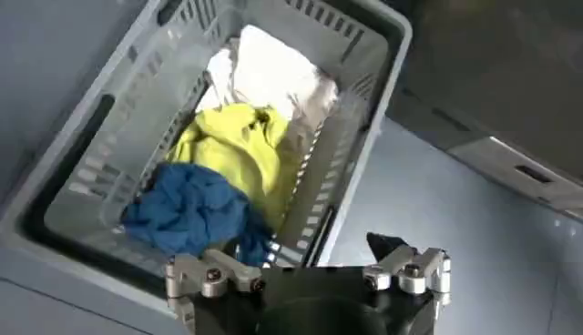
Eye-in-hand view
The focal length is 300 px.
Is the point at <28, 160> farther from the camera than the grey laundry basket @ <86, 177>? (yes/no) Yes.
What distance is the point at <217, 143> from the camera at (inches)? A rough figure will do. 17 inches, roughly.
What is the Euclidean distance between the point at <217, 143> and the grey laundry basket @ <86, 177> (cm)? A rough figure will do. About 16 centimetres.
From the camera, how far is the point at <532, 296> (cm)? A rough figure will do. Roughly 58 centimetres.
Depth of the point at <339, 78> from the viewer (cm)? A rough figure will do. The point at <339, 78> sits about 48 centimetres away.
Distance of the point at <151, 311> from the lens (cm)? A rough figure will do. I'd say 46 centimetres.
